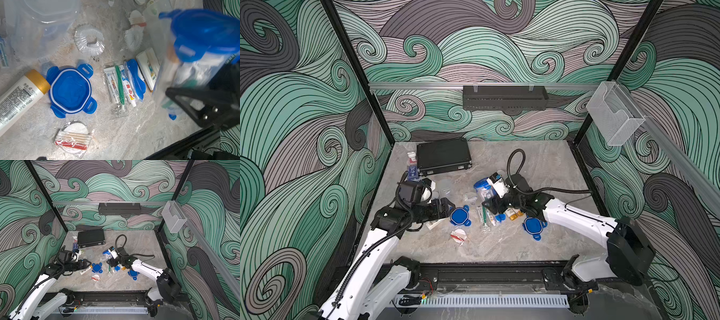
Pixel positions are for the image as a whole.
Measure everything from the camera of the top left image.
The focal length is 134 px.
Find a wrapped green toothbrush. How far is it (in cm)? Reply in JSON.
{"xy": [119, 85], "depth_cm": 33.4}
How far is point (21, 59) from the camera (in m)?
0.23
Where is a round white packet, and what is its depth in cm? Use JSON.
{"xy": [73, 139], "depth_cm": 26.9}
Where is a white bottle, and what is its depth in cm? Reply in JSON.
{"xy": [8, 106], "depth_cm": 20.1}
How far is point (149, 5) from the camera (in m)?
0.41
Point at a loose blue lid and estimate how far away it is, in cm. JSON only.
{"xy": [70, 89], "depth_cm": 27.2}
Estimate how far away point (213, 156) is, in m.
0.43
